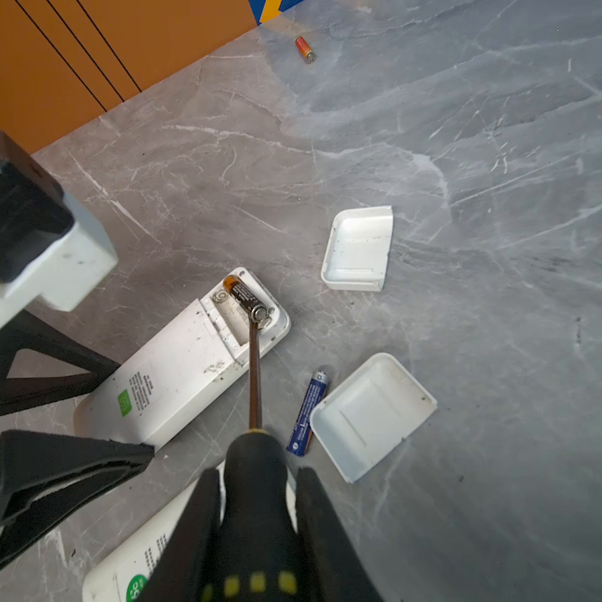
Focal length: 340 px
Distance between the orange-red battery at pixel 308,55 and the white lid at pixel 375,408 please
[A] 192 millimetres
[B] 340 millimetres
[B]
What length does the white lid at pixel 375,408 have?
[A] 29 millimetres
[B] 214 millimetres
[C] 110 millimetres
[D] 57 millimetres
[D]
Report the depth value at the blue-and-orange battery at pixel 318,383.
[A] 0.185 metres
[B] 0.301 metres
[A]
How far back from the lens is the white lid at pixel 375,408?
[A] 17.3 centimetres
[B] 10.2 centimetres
[A]
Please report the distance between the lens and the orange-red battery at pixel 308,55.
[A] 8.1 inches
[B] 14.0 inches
[B]
